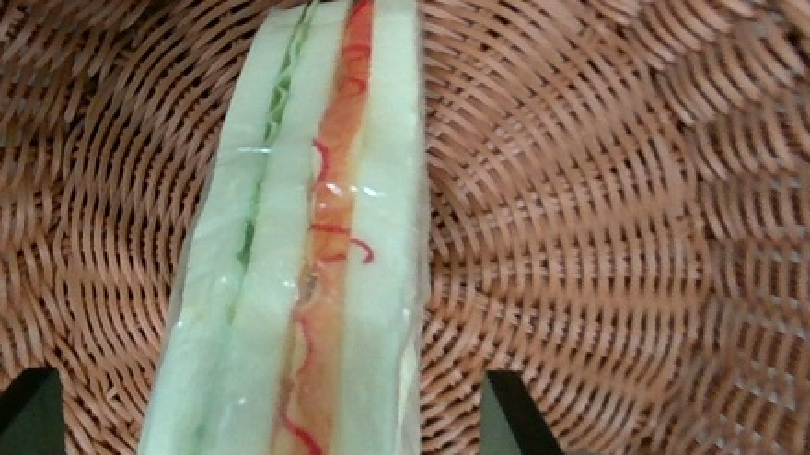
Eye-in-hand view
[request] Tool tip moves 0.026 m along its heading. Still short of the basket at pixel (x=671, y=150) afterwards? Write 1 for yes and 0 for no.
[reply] 1
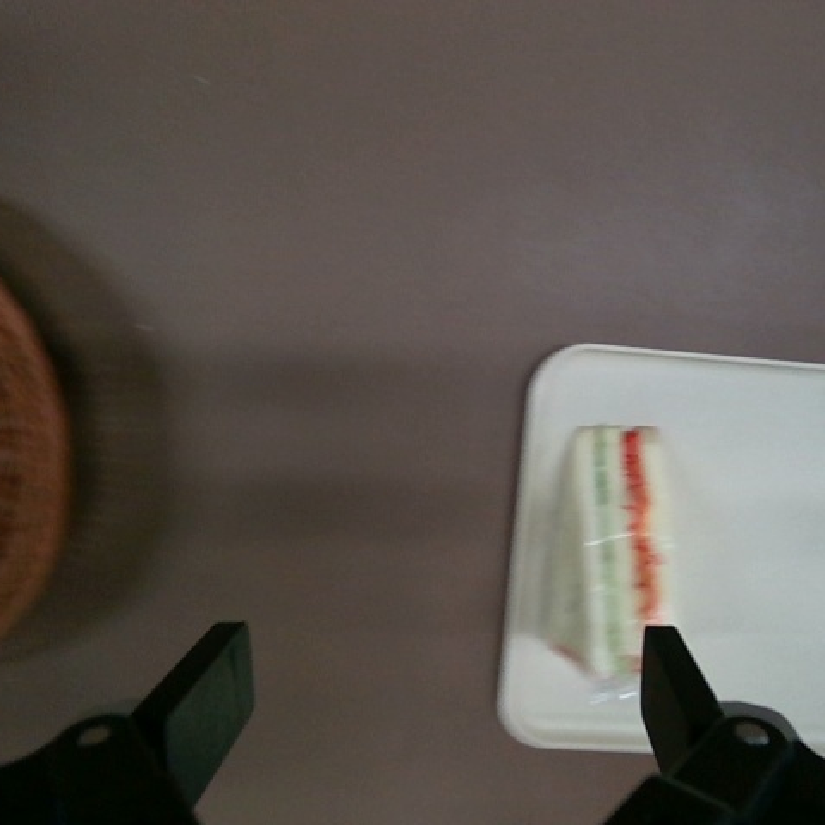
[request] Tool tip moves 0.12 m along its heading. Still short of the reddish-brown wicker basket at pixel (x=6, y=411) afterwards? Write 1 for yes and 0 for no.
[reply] 1
